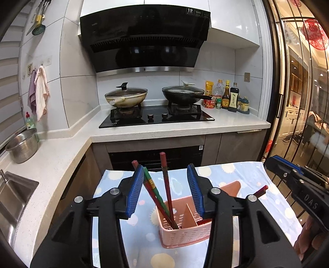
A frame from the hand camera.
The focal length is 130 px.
Query: From the camera, how far is the pink slotted basket at (185, 233)? Tell me briefly.
Result: Roughly 6.6 in.
Query: Which one's further back, the spot at pixel (90, 135) or the blue spotted cloth at (236, 175)? Tell me briefly.
Result: The spot at pixel (90, 135) is more distant.
Query: Quick one: depth of the black hob at (156, 119)? Tell me briefly.
Result: Its depth is about 31.8 in.
Query: Which is the more distant of the spot at pixel (68, 129) and the white counter at (62, 153)? Tell me briefly.
Result: The spot at pixel (68, 129).
Query: Give me the depth of the spot at pixel (193, 78). Tell me briefly.
Result: Maybe 44.6 in.
Query: The pink slotted basket at (185, 233) and the white counter at (62, 153): distance? Tell me briefly.
Result: Around 24.1 in, point to point.
